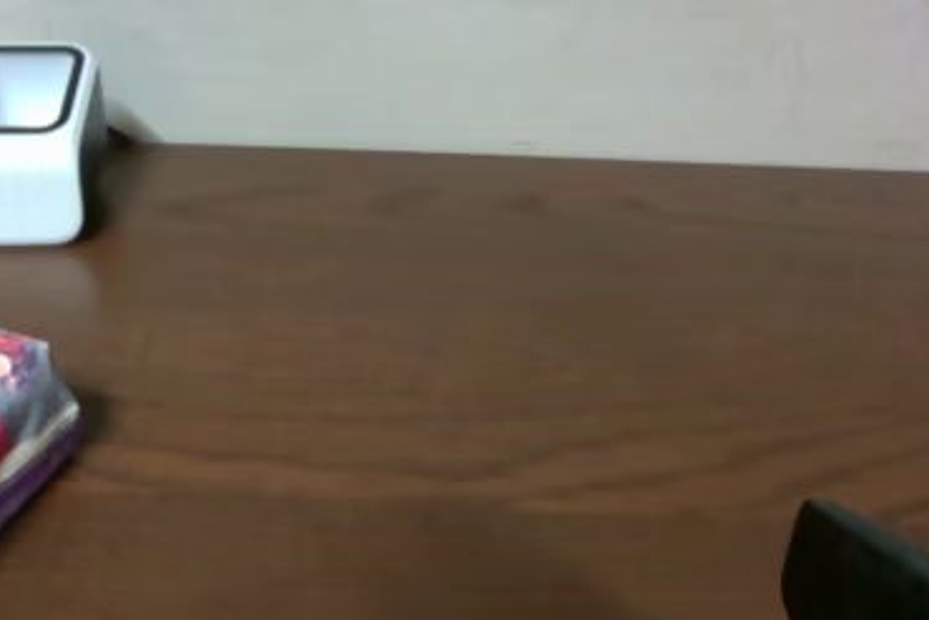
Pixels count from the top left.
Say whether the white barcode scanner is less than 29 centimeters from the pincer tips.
no
